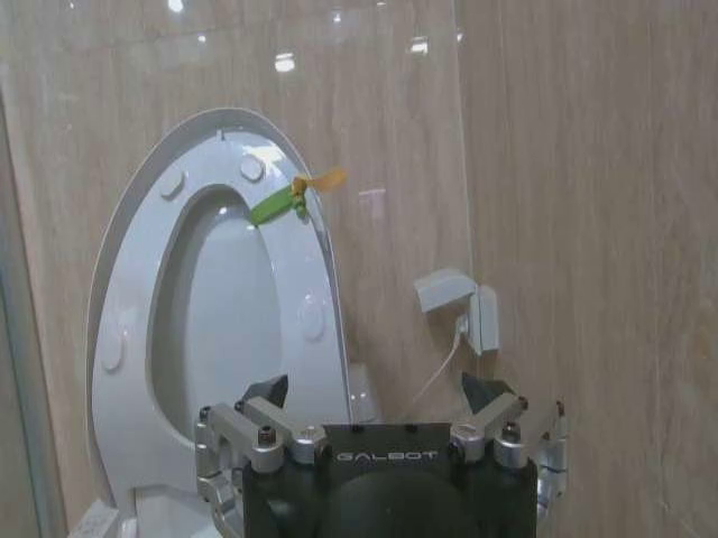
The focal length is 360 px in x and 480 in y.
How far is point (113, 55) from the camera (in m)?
0.841
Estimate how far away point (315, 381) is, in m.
0.512
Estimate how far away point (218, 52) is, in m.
0.841
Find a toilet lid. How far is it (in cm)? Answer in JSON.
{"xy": [210, 303], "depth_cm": 59.6}
